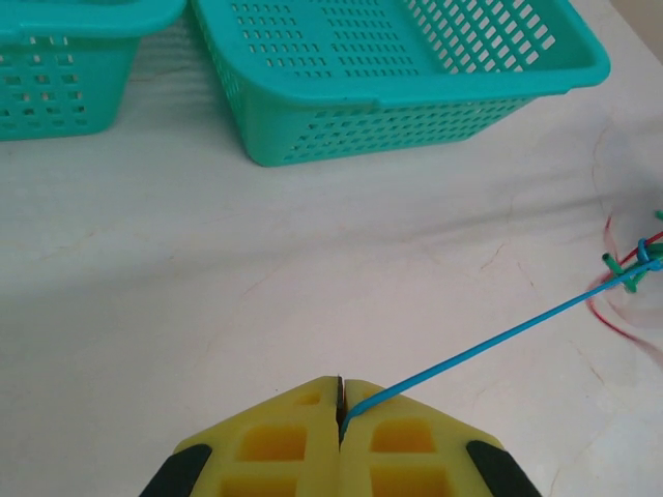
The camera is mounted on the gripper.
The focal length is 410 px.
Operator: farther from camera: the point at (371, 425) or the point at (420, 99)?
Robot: The point at (420, 99)
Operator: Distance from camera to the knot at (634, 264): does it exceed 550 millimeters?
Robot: No
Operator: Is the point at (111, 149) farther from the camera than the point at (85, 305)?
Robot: Yes
